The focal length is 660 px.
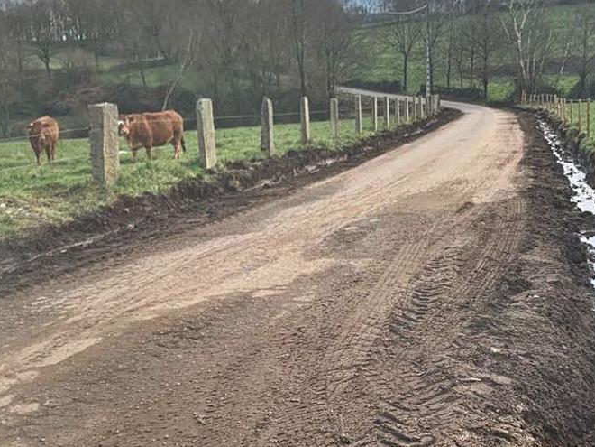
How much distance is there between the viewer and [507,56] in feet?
211

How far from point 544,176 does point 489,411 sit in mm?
9202

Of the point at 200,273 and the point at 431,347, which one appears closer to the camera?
the point at 431,347

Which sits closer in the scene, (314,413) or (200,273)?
(314,413)

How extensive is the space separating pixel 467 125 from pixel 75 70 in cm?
3987

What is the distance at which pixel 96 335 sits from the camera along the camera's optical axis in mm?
4804

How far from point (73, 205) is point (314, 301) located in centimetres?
452

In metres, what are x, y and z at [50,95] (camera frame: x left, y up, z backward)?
(19.94, 10.36, -54.31)

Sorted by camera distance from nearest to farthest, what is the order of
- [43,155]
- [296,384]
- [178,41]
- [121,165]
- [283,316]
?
[296,384]
[283,316]
[121,165]
[43,155]
[178,41]

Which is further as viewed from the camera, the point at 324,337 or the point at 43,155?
the point at 43,155

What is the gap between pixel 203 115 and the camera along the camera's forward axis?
12086mm

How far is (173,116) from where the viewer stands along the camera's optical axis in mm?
14479

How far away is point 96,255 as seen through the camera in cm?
713

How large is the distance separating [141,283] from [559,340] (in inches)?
140

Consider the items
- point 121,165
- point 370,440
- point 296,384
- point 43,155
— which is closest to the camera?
point 370,440

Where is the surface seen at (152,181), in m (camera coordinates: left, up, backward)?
(2.20, 0.63, -10.18)

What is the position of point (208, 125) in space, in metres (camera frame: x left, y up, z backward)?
(1.60, 1.78, -12.03)

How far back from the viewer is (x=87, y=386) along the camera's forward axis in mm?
4048

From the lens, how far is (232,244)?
24.3ft

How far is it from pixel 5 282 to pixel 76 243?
1558mm

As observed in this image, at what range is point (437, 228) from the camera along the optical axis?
7813 millimetres

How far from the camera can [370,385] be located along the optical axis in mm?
3945

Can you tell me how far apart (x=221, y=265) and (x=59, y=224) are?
8.48 feet
